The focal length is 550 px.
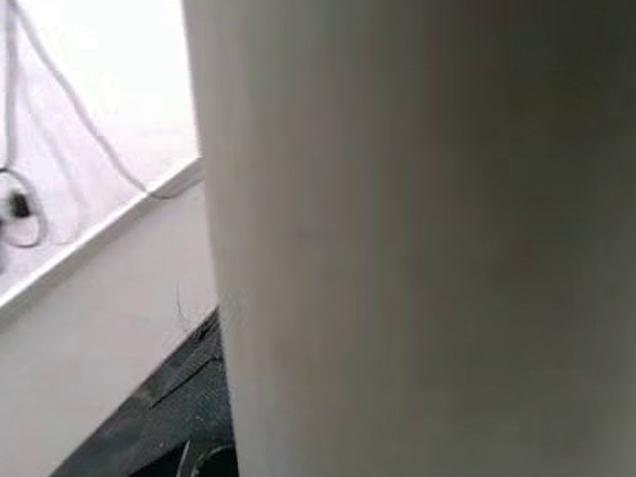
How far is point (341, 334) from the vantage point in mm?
48

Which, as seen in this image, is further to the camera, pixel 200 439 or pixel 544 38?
pixel 200 439

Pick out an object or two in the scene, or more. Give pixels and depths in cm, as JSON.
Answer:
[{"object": "white shaft", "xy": [473, 209], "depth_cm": 4.3}]

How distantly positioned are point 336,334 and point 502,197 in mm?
18

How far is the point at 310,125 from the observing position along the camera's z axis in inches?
1.72

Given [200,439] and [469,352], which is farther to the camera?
[200,439]

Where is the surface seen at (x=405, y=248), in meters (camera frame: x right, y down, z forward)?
(0.007, 0.001, 0.044)

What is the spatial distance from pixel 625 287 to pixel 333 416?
0.092 feet

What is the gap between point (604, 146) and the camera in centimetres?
4.1

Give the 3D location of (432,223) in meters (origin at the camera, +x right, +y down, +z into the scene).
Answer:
(0.009, -0.001, 0.044)

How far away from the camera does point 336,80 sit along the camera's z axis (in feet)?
0.14

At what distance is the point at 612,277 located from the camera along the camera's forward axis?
43 millimetres

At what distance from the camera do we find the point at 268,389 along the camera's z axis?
56 mm

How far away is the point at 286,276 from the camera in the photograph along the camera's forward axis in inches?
1.92

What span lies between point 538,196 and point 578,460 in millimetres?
26

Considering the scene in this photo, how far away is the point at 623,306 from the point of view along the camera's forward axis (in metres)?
0.04
